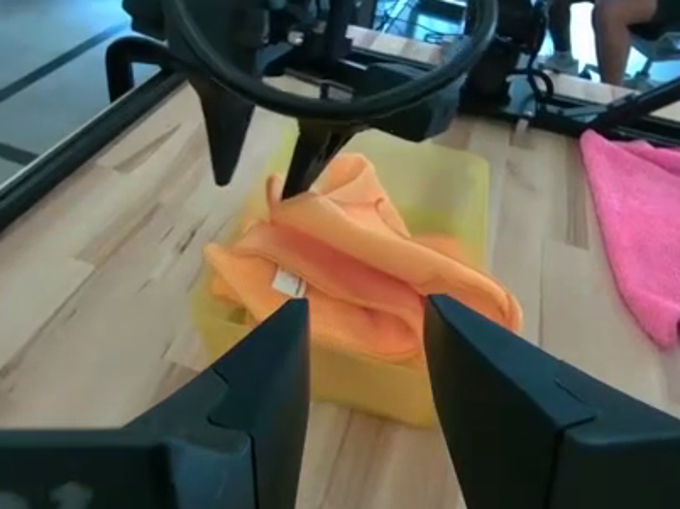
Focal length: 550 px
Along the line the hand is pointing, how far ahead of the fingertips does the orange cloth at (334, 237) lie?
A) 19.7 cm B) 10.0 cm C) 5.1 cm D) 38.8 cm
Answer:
A) 19.7 cm
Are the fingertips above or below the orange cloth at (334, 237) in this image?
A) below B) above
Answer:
A) below
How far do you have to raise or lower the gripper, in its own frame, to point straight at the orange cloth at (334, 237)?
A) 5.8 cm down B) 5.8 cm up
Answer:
A) 5.8 cm down
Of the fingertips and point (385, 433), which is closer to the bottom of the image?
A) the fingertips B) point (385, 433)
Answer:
B) point (385, 433)
